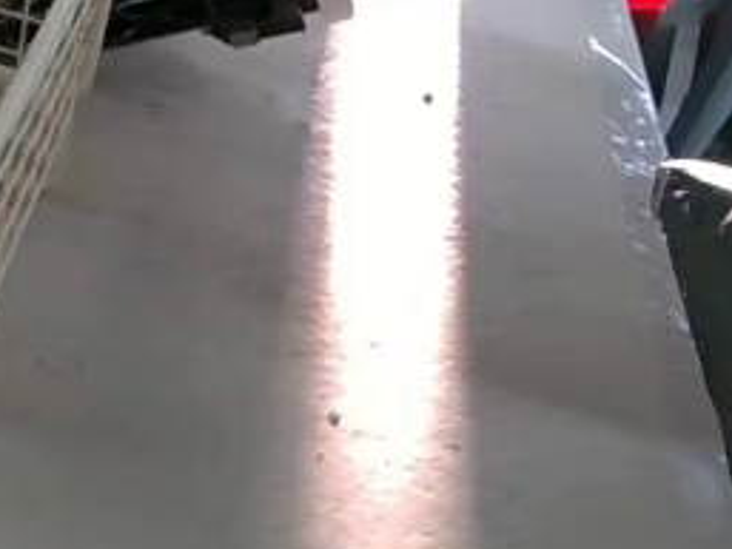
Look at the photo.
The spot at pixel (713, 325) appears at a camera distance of 9.7 cm.
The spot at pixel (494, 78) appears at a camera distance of 44.4 cm.
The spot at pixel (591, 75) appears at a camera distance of 46.4 cm.
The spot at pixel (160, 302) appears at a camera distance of 30.8 cm.
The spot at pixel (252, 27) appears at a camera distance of 33.0 cm.
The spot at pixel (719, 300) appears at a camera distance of 9.7 cm.
